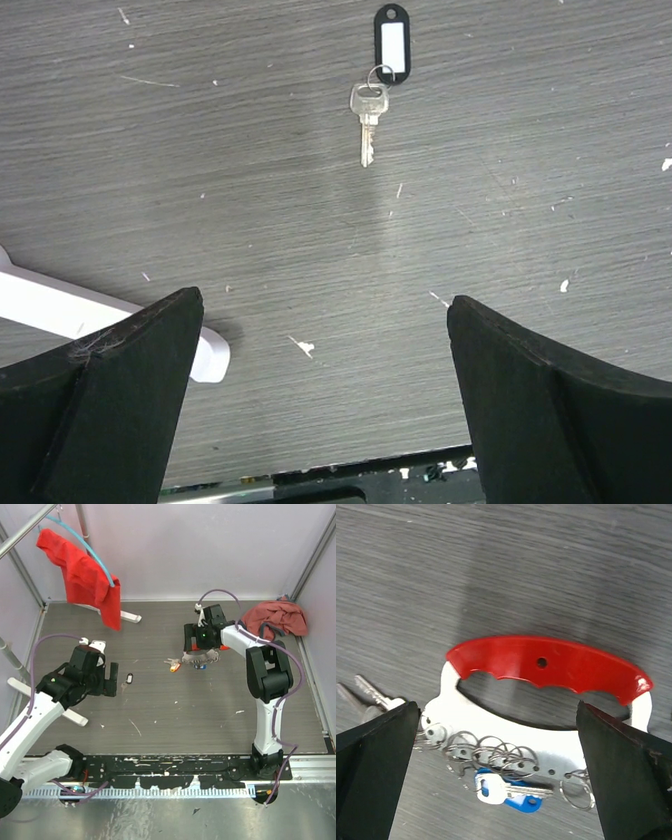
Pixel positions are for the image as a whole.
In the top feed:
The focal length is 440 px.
How far off is the silvery key at (367, 110) from whoever took this picture? Measure in millimetres.
Answer: 280 mm
Along the viewing direction, how far away is pixel (609, 39)? Measure in millimetres.
Answer: 278 mm
the depth at the black tag at (392, 43)? Measure in millimetres.
Answer: 271 mm
What's the camera's distance to pixel (434, 280)? Measure in millimetres.
Answer: 306 mm
Quick one: depth of pixel (168, 194)? Measure in millimetres.
Answer: 287 mm
How far into the scene is pixel (28, 5), counting from the camera? Measure in millimetres.
Answer: 261 mm
Distance of pixel (212, 278) from the lens? Measure in millimetres.
Answer: 300 mm
the depth at pixel (575, 325)? Measure in millimetres.
Answer: 317 mm
